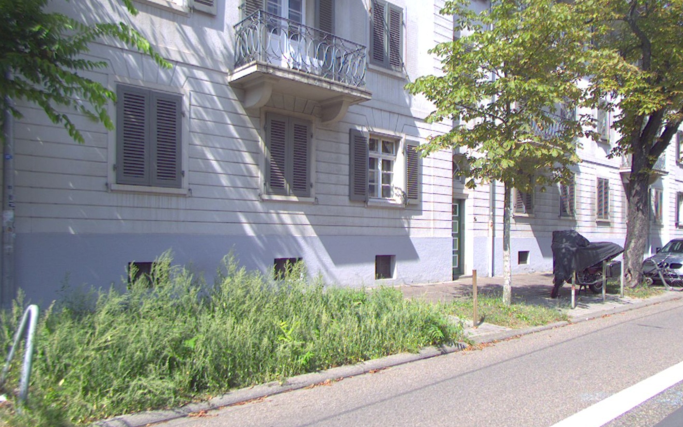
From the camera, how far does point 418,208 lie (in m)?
14.0

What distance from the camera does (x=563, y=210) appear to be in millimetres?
19845

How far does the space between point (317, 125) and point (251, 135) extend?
180 cm

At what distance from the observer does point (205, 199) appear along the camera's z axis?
998 cm

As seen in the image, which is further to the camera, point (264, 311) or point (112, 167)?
point (112, 167)

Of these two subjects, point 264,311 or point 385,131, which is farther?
point 385,131

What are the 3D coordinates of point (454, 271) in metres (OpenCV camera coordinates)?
(3.55, 1.73, 16.00)

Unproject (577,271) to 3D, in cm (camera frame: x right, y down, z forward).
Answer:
(486, 115, 1052)

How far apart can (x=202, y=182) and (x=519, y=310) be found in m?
6.34

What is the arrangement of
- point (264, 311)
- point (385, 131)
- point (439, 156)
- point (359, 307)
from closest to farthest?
point (264, 311) < point (359, 307) < point (385, 131) < point (439, 156)

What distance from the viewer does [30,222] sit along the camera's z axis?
8032 millimetres

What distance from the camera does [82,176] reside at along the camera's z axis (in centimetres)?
855

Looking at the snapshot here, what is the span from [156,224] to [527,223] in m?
13.2

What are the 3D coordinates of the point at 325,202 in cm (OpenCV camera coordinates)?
(-37, -25, 1191)

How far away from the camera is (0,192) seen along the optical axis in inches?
305

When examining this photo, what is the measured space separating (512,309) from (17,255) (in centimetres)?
821

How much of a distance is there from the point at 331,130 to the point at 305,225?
227 cm

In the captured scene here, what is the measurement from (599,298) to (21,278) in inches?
444

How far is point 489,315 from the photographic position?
347 inches

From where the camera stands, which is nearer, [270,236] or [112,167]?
[112,167]

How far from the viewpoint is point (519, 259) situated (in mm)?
17772

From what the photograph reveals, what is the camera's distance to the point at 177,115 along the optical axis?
9.64 meters

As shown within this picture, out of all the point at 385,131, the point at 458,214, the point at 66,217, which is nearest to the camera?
the point at 66,217
